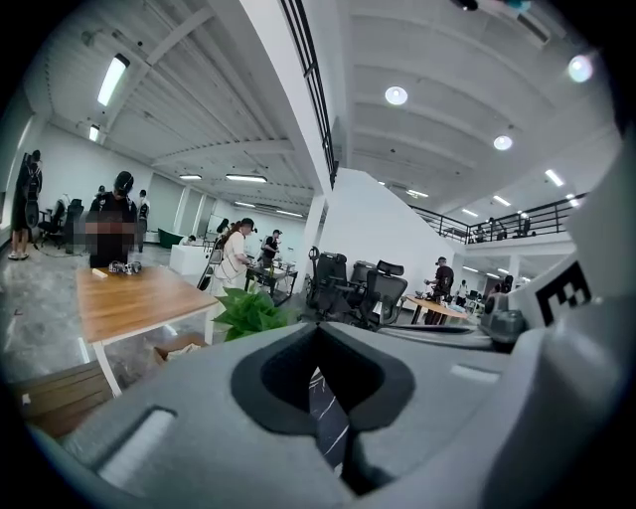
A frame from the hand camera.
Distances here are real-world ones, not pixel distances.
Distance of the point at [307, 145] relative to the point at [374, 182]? 3.08 metres.
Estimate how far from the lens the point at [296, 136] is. 1.57 metres.
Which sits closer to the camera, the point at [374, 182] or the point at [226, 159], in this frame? The point at [226, 159].
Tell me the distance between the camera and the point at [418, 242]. 3.88 metres.
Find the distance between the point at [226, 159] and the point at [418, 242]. 5.48 metres.
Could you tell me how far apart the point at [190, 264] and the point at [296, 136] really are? 3.72 metres.
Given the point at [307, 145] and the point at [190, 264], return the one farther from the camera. The point at [190, 264].
